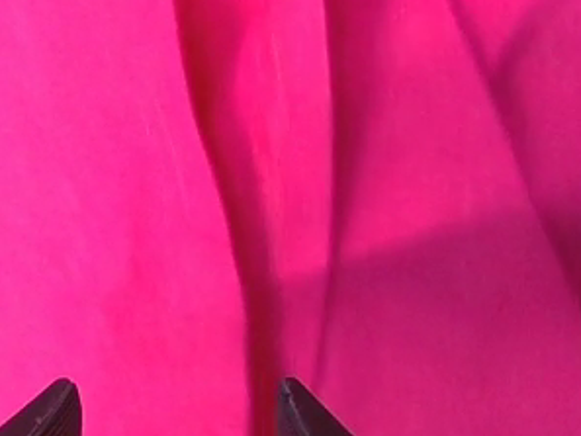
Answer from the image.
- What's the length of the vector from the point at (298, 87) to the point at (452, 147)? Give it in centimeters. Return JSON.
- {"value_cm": 3.6}
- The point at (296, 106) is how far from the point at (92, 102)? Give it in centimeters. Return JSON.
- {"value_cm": 5.7}
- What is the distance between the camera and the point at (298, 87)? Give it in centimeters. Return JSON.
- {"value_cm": 17.5}
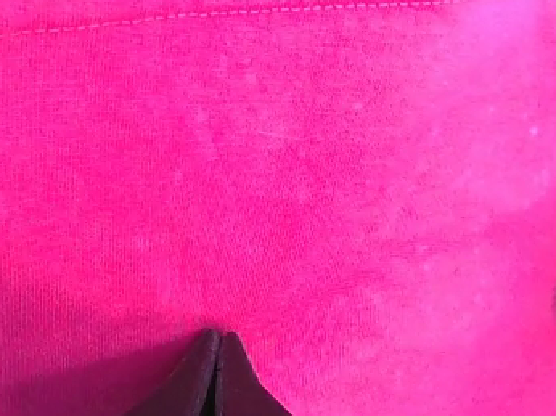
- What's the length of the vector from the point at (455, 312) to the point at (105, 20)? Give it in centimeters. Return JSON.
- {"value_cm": 12.7}
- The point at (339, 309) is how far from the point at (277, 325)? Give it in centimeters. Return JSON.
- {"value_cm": 1.9}
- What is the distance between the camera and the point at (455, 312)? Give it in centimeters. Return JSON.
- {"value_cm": 18.6}
